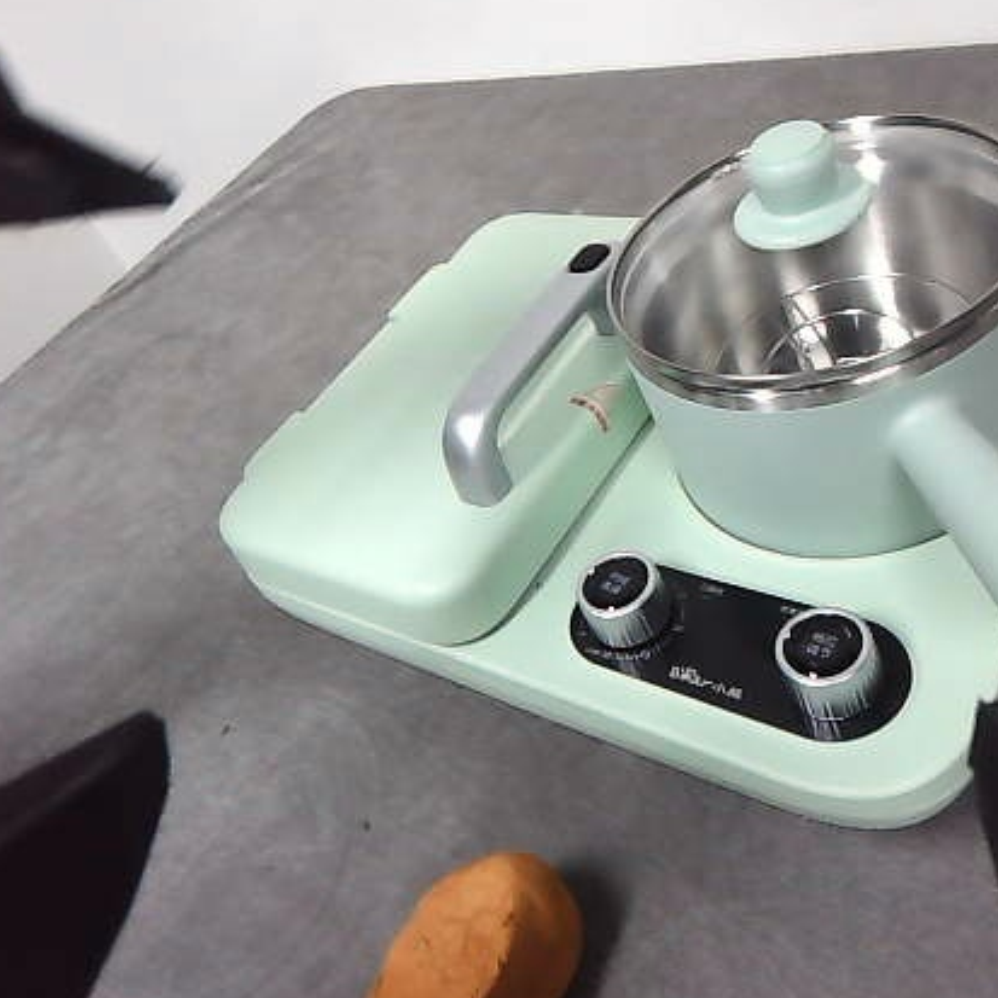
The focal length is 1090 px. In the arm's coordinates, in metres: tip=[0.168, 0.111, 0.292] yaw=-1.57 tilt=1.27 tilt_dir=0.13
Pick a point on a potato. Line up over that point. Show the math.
Potato: at (477, 975)
Spot straight below the gripper: below the image
Error right in the image ~ -0.120 m
Error up in the image ~ 0.096 m
Image right, in the arm's axes = (cos(yaw), sin(yaw)) = (cos(-1.57), sin(-1.57)) = (0.001, -1.000)
Image up, in the arm's axes = (-sin(yaw), cos(yaw)) = (1.000, 0.001)
Move = error right * image right + error up * image up = -0.120 * (0.001, -1.000) + 0.096 * (1.000, 0.001) = (0.096, 0.120) m
Target = tip + move = (0.168, 0.111) + (0.096, 0.120) = (0.264, 0.231) m
Length of the move = sqrt(0.096**2 + 0.120**2) = 0.154 m
Lined up before the move (within 0.02 m)? 0.154 >= 0.02, so no
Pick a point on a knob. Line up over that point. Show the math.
Knob: at (627, 605)
Spot straight below the gripper: below the image
Error right in the image ~ -0.053 m
Error up in the image ~ 0.211 m
Image right, in the arm's axes = (cos(yaw), sin(yaw)) = (cos(-1.57), sin(-1.57)) = (0.001, -1.000)
Image up, in the arm's axes = (-sin(yaw), cos(yaw)) = (1.000, 0.001)
Move = error right * image right + error up * image up = -0.053 * (0.001, -1.000) + 0.211 * (1.000, 0.001) = (0.211, 0.053) m
Target = tip + move = (0.168, 0.111) + (0.211, 0.053) = (0.379, 0.164) m
Length of the move = sqrt(0.211**2 + 0.053**2) = 0.218 m
Lined up before the move (within 0.02 m)? 0.218 >= 0.02, so no
